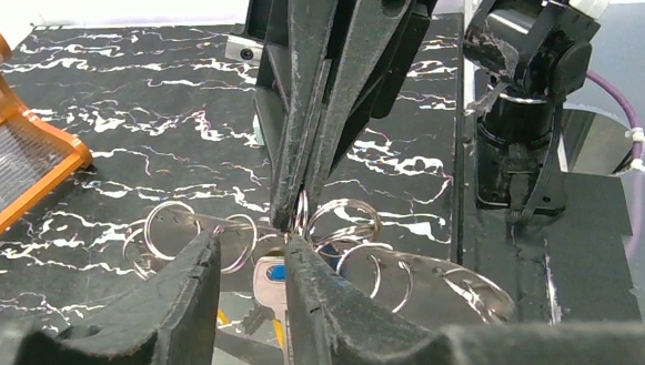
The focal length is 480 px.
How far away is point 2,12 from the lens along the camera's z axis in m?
0.73

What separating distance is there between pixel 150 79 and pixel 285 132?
54.2 cm

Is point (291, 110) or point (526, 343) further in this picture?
point (291, 110)

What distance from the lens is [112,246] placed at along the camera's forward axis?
0.44 meters

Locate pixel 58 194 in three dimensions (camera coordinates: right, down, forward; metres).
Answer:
(-0.295, 0.014, 0.501)

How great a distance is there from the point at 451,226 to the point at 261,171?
0.19m

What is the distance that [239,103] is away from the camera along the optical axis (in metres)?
0.58

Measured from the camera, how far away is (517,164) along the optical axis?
0.46m

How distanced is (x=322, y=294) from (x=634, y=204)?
0.43 m

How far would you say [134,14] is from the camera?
0.78 meters

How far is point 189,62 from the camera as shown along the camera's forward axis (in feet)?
2.16

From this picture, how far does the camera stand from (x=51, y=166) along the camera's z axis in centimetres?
52.7

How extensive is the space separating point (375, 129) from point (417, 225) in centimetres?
13.3

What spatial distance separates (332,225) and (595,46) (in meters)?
0.39

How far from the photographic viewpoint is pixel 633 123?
485 mm

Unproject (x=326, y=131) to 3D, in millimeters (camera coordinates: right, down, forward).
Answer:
(1, -17, 158)

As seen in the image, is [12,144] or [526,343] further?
[12,144]

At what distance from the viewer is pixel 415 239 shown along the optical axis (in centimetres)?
42.6

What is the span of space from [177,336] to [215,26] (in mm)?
716

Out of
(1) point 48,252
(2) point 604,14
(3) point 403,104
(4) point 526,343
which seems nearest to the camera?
(4) point 526,343

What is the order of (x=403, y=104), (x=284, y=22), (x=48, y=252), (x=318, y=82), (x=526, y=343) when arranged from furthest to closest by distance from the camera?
(x=403, y=104) → (x=48, y=252) → (x=284, y=22) → (x=318, y=82) → (x=526, y=343)

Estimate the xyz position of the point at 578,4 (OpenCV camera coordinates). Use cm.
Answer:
(18.5, -13.0, 37.6)

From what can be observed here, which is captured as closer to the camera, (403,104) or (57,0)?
(403,104)
